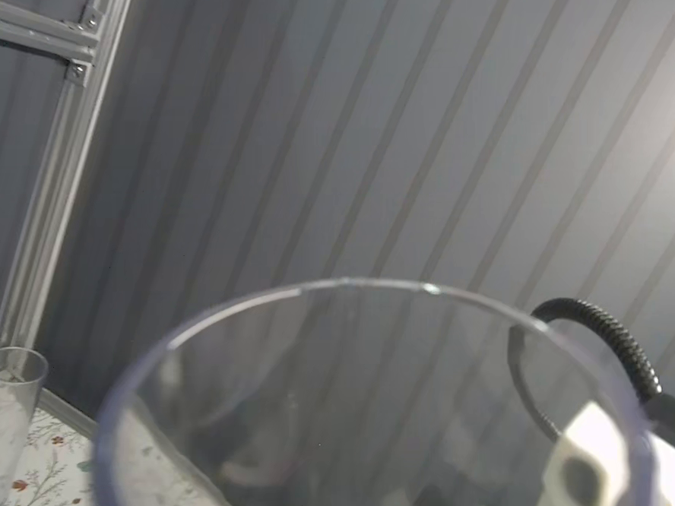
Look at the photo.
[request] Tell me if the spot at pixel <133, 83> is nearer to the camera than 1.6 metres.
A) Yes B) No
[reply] A) Yes
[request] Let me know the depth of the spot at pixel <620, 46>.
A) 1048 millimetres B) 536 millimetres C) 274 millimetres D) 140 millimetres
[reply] B) 536 millimetres
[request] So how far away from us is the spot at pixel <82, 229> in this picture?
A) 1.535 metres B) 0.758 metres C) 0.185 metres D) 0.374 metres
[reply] B) 0.758 metres
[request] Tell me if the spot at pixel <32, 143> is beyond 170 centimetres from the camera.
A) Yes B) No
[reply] B) No
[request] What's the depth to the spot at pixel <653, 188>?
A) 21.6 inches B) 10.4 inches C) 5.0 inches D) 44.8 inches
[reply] A) 21.6 inches
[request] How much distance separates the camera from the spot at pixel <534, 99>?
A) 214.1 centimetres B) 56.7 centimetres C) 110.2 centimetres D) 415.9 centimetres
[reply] B) 56.7 centimetres
